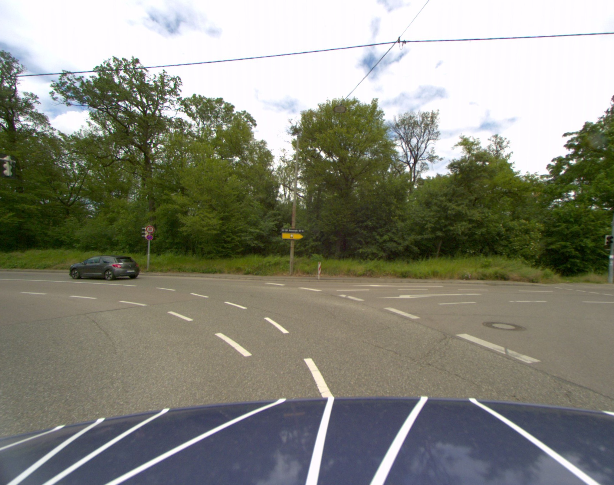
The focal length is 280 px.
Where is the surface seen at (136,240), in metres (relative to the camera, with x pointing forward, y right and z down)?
(29.96, -17.22, -0.06)

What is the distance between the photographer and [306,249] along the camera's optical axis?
2286 cm

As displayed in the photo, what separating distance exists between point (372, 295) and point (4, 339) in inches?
411

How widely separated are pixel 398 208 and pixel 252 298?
16.6 metres

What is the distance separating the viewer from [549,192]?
2307 cm

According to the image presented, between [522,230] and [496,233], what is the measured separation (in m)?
1.89

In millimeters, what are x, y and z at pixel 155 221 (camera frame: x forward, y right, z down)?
(31737, -16162, -2120)

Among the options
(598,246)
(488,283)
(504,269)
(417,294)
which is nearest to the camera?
(417,294)

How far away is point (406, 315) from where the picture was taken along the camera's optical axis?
7595 mm

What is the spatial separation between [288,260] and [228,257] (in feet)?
19.5

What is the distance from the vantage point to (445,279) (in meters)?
17.0

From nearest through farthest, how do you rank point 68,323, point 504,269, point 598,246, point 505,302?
point 68,323 < point 505,302 < point 504,269 < point 598,246

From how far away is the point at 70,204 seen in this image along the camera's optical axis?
4322 centimetres

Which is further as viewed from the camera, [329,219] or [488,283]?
[329,219]

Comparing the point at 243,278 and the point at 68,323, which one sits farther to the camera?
the point at 243,278

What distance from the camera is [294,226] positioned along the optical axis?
88.3 feet

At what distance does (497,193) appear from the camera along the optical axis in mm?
21893

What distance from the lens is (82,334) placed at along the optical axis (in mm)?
6395

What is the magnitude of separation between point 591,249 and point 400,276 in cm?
1514

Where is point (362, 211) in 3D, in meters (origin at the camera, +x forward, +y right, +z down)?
(22.74, 4.75, -2.57)

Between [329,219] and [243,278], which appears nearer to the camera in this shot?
[243,278]

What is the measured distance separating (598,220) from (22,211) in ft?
168

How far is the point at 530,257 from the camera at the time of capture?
18.2 meters
